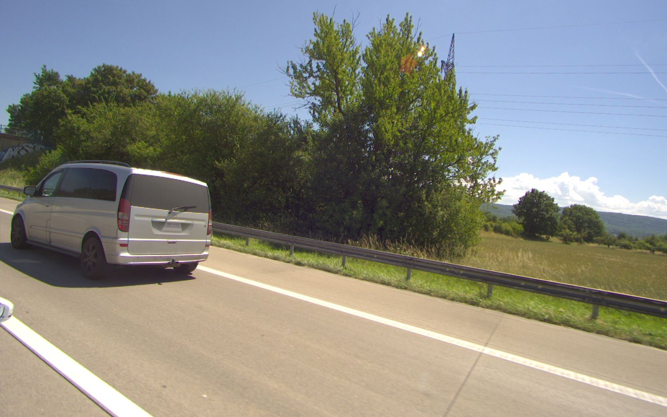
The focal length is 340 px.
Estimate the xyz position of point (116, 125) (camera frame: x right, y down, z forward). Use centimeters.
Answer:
(-1541, -628, 2415)

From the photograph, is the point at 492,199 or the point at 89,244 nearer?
the point at 89,244

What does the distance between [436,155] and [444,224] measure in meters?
4.63

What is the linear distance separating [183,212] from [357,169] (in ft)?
39.9

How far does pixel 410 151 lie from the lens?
52.4ft

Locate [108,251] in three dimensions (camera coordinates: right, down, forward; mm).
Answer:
(-3512, 495, 5304)

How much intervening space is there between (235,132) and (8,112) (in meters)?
59.1

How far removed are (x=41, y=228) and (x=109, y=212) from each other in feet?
8.11

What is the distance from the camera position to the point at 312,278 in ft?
27.3

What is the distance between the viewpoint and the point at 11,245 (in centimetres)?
755

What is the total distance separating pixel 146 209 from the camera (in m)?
4.89

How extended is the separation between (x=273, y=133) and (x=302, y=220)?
4.84m

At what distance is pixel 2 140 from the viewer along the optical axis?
45.2 m

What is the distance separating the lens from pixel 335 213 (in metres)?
16.1

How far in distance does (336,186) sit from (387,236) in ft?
12.1

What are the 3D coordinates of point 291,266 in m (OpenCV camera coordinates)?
(-1.26, 1.35, 9.98)

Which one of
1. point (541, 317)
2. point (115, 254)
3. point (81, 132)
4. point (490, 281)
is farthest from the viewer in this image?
point (81, 132)

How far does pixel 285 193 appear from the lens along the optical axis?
20.4 metres

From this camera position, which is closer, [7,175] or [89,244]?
[89,244]

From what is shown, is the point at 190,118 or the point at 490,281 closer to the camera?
the point at 490,281

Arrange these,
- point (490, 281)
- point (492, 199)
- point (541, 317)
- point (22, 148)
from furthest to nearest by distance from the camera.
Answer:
point (22, 148) > point (492, 199) > point (490, 281) > point (541, 317)

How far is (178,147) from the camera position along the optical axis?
2190 centimetres

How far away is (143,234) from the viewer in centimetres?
485
